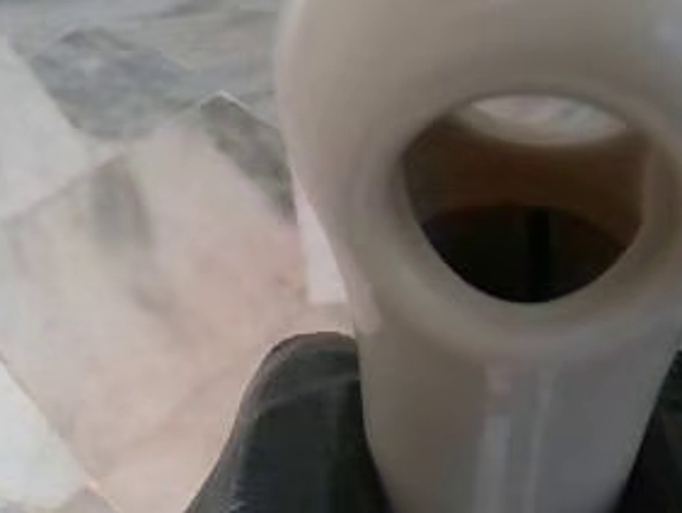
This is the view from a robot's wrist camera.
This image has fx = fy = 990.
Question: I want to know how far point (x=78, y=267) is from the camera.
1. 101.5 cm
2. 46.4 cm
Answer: 1.

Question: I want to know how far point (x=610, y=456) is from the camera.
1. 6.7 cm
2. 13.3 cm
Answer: 1.

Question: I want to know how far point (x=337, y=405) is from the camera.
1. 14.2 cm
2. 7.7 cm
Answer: 2.

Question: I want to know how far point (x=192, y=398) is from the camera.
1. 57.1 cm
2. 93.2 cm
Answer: 2.

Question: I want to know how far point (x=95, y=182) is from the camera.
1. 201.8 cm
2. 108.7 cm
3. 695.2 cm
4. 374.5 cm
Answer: 2.

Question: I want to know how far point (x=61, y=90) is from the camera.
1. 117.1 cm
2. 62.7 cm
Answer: 1.

